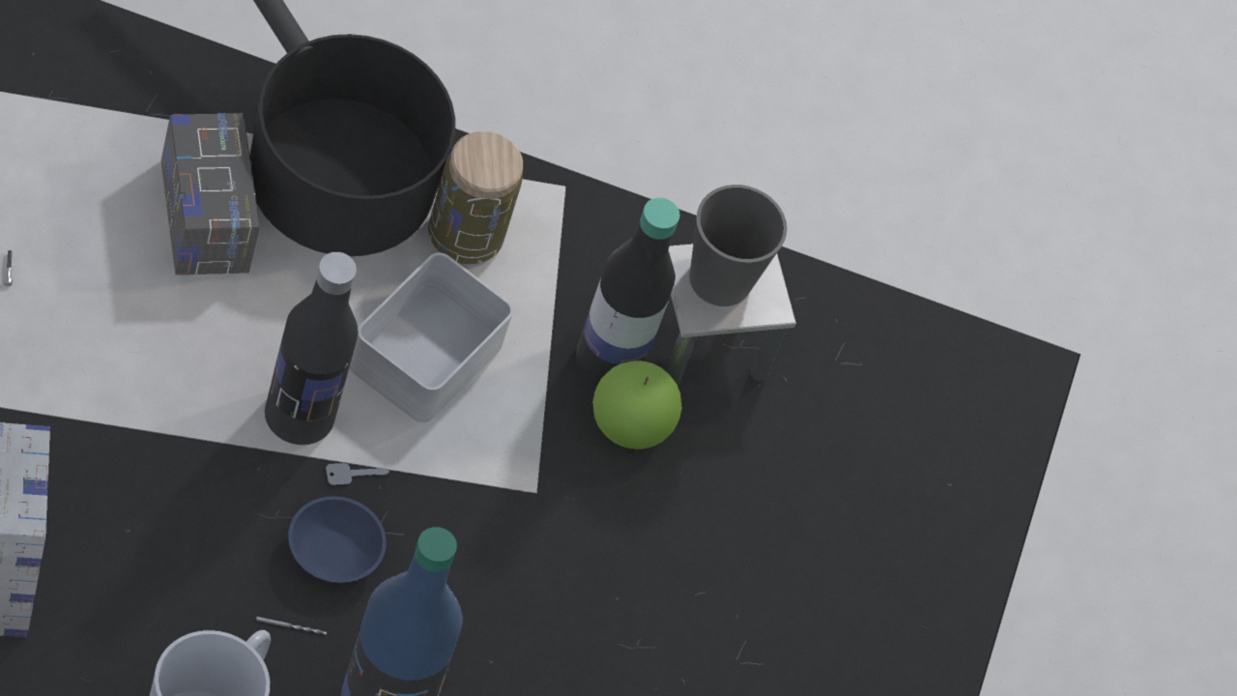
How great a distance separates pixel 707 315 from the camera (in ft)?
13.898

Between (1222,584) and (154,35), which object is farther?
(1222,584)

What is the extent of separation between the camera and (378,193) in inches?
171.18

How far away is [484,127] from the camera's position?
5.389 m

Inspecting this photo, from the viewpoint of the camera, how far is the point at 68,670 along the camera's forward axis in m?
4.053

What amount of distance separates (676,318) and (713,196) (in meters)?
0.113

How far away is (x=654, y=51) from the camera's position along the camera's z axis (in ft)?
17.993

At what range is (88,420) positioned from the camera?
4.179 meters

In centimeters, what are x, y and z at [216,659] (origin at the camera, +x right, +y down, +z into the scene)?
(-32.2, 25.0, 401.5)

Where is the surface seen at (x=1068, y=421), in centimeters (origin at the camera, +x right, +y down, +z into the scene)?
(47.9, 7.9, 533.0)

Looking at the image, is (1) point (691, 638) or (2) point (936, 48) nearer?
(1) point (691, 638)

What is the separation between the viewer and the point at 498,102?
5409mm

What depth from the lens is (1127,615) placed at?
5216 mm

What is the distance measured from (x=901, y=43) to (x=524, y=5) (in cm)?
42.4

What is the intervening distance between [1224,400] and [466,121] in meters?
0.870

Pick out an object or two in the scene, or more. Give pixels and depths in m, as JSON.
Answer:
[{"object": "jar", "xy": [476, 197], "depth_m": 4.246}, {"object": "bottle", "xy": [409, 626], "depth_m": 3.889}]

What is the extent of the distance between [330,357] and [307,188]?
0.677 ft
